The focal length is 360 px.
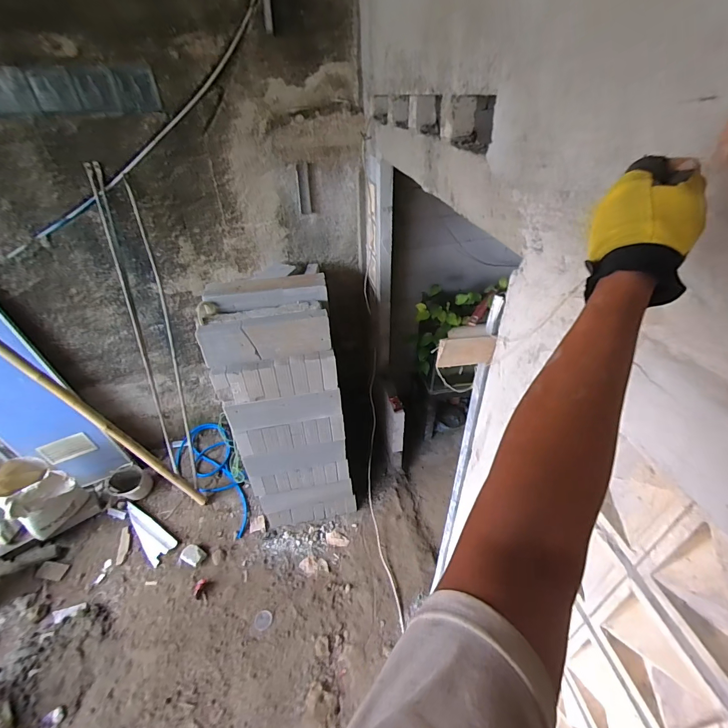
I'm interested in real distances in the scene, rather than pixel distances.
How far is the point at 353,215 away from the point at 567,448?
253.9cm

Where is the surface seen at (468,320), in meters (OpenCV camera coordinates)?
(0.721, -0.301, 2.510)

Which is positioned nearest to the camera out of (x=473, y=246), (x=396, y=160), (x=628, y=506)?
(x=628, y=506)

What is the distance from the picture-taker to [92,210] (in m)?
2.010

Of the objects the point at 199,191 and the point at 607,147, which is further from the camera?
the point at 199,191

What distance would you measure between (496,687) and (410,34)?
5.518 feet

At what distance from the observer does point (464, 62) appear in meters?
0.916

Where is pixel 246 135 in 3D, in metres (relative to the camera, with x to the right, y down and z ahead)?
(-0.662, -1.286, 2.050)

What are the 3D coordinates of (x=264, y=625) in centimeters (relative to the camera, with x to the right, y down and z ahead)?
(-56.2, 147.8, 205.5)

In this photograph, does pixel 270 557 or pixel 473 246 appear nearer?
pixel 270 557

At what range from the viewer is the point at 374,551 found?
242.2cm

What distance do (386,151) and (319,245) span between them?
0.873m

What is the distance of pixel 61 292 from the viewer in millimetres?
2156

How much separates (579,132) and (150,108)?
7.009 ft

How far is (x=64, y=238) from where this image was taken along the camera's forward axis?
200.7 centimetres

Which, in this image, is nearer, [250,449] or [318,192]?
[250,449]

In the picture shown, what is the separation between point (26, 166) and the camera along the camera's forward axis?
5.843 ft

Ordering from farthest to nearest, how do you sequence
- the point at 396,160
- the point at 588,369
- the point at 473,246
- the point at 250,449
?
the point at 473,246 → the point at 250,449 → the point at 396,160 → the point at 588,369

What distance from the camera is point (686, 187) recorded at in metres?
0.302

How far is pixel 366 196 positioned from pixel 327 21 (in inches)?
32.97

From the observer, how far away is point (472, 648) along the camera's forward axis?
190 millimetres

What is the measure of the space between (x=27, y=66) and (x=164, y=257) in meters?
0.950

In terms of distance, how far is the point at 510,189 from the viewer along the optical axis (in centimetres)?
79.6
